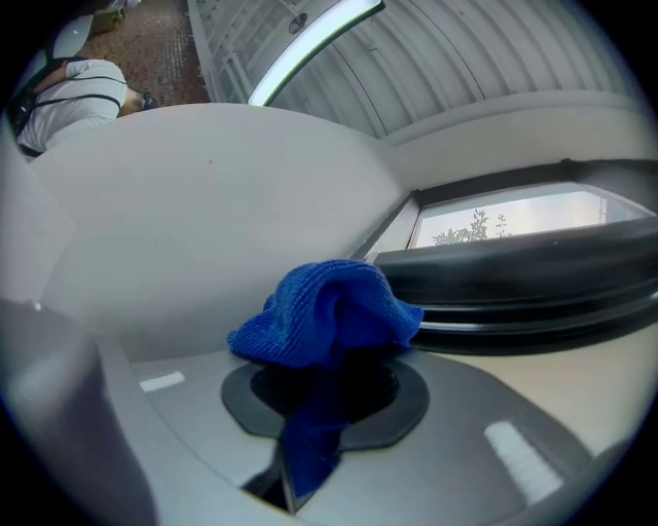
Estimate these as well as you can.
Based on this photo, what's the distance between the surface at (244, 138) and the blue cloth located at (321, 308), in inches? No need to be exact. 9
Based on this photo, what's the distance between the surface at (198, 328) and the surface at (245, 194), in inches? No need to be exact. 6
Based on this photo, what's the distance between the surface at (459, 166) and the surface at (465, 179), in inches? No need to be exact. 3
